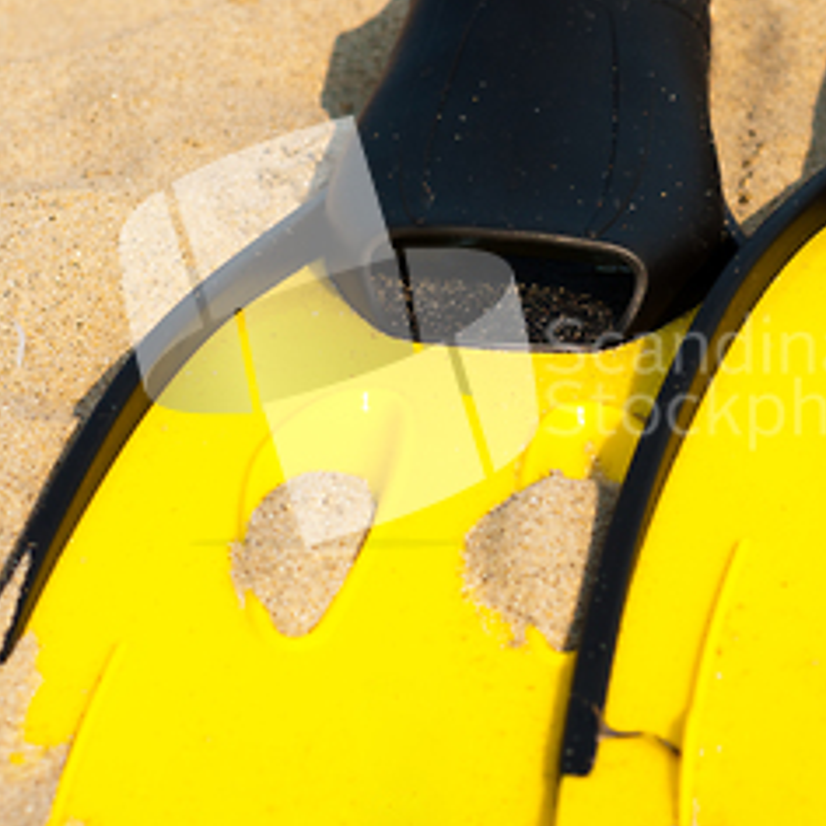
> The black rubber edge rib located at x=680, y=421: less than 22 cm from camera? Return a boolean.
False
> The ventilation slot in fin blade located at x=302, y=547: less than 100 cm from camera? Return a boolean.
True
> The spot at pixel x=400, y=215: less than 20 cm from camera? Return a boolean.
False
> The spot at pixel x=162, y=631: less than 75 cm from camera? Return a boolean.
True
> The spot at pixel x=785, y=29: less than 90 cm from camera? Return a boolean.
True
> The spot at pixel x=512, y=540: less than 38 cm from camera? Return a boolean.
False
